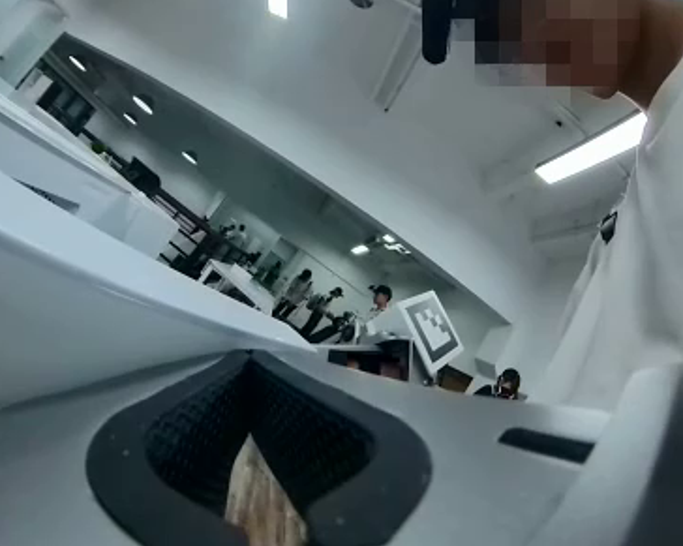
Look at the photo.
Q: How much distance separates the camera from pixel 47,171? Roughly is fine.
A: Depth: 0.1 m.
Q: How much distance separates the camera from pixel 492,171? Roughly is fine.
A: Depth: 3.2 m.
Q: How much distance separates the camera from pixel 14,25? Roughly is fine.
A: Depth: 1.2 m.
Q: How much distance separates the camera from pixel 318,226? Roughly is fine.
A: Depth: 4.6 m.
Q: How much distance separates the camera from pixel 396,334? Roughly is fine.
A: Depth: 0.3 m.
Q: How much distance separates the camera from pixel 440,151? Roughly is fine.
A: Depth: 3.3 m.
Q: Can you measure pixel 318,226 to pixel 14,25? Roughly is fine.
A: About 6.0 m.
